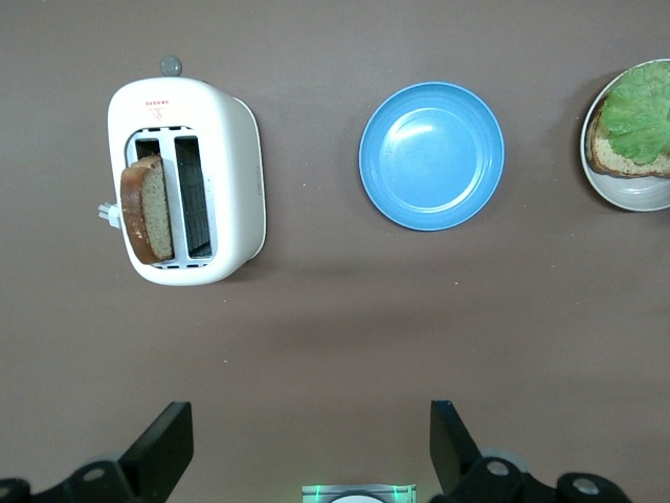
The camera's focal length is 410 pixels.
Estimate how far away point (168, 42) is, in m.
0.545
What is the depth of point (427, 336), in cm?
62.9
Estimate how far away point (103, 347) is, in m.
0.641
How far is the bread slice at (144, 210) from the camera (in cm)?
40.2
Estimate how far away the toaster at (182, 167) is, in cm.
42.8
